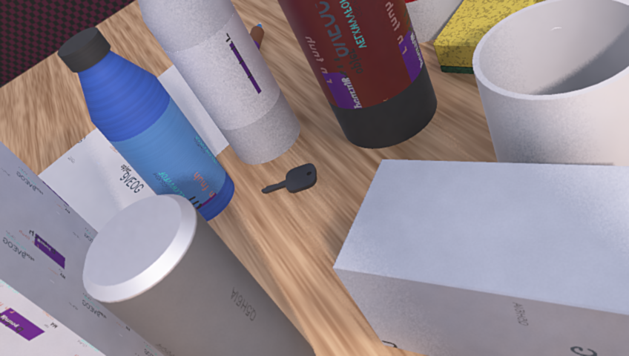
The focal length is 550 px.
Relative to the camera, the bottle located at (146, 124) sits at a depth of 36.8 centimetres.
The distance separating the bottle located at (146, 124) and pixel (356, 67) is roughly 14.4 centimetres.
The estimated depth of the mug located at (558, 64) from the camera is 30.0 centimetres.
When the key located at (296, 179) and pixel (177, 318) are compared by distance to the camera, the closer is pixel (177, 318).
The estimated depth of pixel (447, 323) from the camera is 24.4 centimetres.
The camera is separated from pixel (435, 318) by 24.5 centimetres.
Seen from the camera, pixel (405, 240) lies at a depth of 24.1 centimetres.
